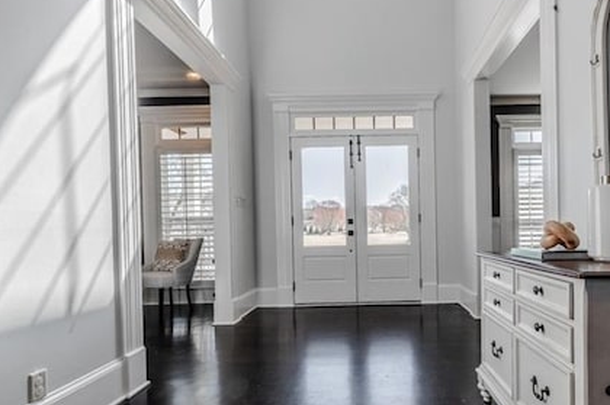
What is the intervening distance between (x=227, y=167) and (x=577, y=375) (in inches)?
162

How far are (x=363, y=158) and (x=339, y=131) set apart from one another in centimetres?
45

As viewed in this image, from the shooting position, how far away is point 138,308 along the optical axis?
3012 mm

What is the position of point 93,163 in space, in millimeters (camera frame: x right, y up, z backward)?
(-1097, 196, -2698)

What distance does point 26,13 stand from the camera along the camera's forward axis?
2.27 meters

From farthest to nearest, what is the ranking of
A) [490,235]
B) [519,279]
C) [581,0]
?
[490,235] > [581,0] > [519,279]

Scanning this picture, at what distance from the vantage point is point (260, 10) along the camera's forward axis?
6115 millimetres

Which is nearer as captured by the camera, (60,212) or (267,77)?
(60,212)

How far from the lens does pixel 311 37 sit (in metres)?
6.01

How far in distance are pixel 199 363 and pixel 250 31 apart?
418 cm

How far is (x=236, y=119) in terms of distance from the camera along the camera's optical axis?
5372 mm

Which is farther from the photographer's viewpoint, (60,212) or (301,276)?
(301,276)

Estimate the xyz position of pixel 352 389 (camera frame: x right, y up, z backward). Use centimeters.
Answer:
(27, -109, -265)

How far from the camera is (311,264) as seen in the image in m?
5.85

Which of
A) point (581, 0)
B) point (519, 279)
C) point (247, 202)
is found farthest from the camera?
point (247, 202)

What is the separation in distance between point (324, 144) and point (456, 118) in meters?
1.63

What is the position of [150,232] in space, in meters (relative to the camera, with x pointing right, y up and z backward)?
(-2.03, -0.43, -6.65)

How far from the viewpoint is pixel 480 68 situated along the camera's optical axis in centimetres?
449

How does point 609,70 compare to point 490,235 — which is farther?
point 490,235

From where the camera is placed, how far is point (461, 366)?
2970mm

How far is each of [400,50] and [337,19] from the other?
2.79 ft

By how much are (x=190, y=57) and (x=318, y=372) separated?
286 cm

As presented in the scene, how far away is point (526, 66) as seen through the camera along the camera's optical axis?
586 cm
